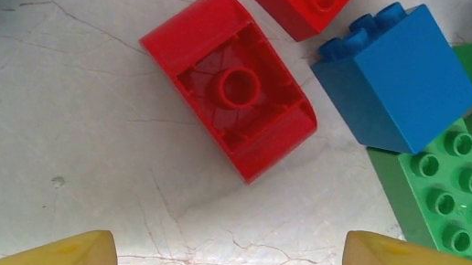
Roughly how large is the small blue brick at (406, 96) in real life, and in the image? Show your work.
Actual span ≈ 4.7 cm
Edge pixels: (357, 20), (434, 138)
Span in the image = √((434 − 357)² + (138 − 20)²) = 141 px
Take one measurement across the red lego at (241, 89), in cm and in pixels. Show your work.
Actual span ≈ 5.7 cm
Edge pixels: (182, 11), (288, 151)
Span in the image = √((288 − 182)² + (151 − 11)²) = 176 px
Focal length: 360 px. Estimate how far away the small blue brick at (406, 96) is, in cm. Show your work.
Depth = focal length × actual span / span in the image = 360 × 4.7 / 141 = 12.0 cm
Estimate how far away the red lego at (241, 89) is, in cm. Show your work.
Depth = focal length × actual span / span in the image = 360 × 5.7 / 176 = 11.7 cm
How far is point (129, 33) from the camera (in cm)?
12.5
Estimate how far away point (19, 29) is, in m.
0.12
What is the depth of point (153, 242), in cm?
13.0
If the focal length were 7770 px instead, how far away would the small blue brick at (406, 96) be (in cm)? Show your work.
Depth = focal length × actual span / span in the image = 7770 × 4.7 / 141 = 259.0 cm
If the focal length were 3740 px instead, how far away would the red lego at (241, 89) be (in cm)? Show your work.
Depth = focal length × actual span / span in the image = 3740 × 5.7 / 176 = 121.1 cm
